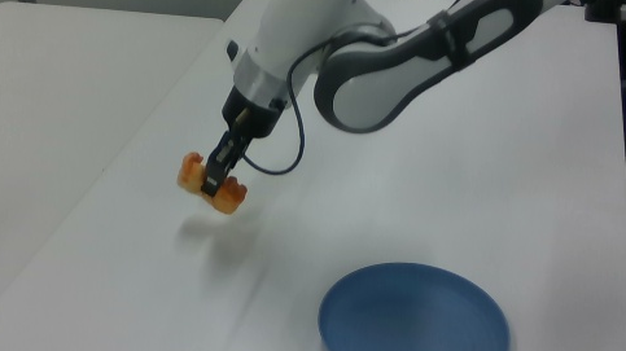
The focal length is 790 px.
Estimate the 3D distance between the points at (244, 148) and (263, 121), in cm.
5.8
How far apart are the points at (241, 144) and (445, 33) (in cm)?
32.3
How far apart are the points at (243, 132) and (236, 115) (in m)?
0.024
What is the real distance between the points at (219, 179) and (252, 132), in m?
0.086
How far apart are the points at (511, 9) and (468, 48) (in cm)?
5.7
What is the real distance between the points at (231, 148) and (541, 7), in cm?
41.1
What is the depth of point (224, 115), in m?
1.048
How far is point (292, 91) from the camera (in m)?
0.995
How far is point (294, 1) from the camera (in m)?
0.921
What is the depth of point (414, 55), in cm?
86.1
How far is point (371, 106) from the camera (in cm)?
88.5
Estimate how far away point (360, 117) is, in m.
0.894
